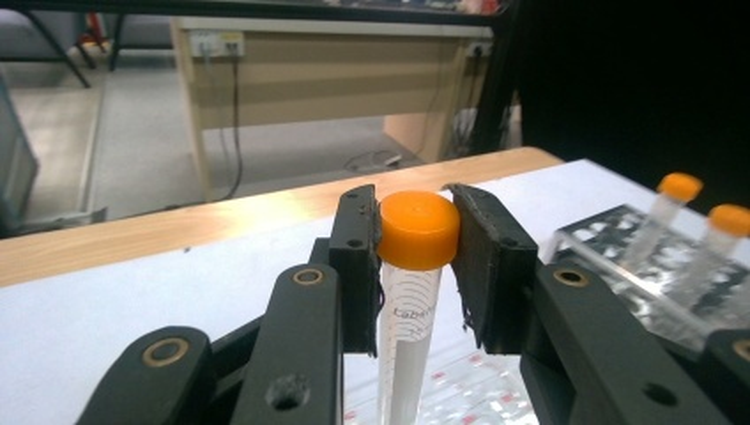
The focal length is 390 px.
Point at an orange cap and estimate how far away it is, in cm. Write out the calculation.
Position in the image: (418, 245)
Endpoints: (383, 229), (457, 232)
Span in pixels = √((457 − 383)² + (232 − 229)²) = 74 px
Actual span ≈ 1.9 cm
Distance = focal length × actual span / span in pixels = 390 × 1.9 / 74 = 10.0 cm
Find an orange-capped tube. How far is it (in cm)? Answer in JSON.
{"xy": [420, 220], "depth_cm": 9.9}
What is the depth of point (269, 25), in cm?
133.9
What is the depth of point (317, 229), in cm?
39.6
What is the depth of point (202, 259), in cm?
34.2
